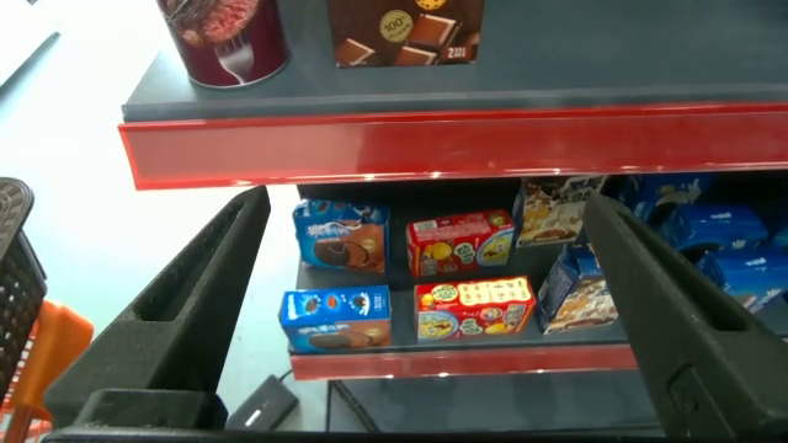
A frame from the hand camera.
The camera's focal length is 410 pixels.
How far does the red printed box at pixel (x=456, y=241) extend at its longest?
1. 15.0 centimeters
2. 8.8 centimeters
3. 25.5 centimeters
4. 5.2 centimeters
1. 15.0 centimeters
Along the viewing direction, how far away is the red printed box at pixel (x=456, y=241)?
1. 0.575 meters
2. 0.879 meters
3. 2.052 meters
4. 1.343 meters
1. 0.575 meters
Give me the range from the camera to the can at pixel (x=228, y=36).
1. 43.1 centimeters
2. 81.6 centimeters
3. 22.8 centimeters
3. 22.8 centimeters
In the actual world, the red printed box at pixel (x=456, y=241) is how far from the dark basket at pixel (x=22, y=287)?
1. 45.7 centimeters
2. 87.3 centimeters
1. 45.7 centimeters
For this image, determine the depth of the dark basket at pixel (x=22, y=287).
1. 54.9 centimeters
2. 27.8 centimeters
2. 27.8 centimeters
